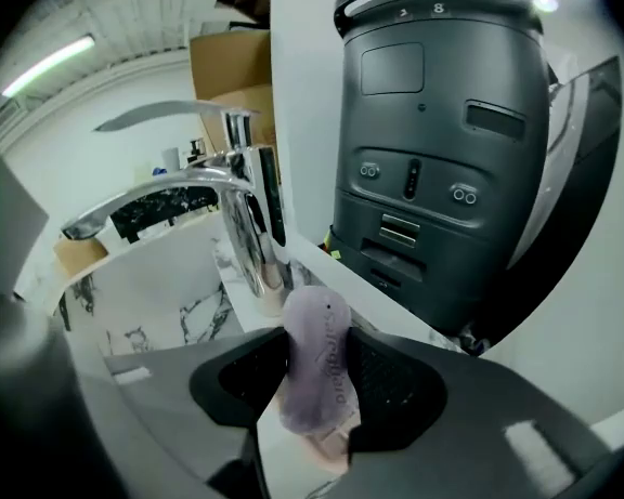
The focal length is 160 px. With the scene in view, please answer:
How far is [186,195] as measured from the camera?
1.792 feet

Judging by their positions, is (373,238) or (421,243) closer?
(421,243)

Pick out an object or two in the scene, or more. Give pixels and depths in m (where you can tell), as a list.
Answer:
- chrome faucet (243, 217): 0.102 m
- marble sink (167, 302)

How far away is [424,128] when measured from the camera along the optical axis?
0.24 metres

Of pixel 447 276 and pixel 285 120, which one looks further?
pixel 285 120

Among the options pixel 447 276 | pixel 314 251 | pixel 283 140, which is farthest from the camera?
pixel 283 140

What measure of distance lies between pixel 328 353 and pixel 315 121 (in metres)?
0.69

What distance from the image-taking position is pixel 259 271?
127 mm

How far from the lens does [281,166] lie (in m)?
0.60

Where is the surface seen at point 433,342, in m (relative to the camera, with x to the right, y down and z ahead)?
(0.084, 0.065, 0.087)

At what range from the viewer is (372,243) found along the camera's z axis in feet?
1.58

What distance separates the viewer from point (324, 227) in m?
0.81

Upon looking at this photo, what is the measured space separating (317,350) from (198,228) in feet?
0.94

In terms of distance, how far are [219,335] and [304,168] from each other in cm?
59.3

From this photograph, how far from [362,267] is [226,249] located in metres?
0.43

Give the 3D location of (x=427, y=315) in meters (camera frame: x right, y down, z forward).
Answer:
(0.346, 0.200, 0.408)

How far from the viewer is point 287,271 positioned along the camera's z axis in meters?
0.14

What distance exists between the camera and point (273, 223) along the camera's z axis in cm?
11.2
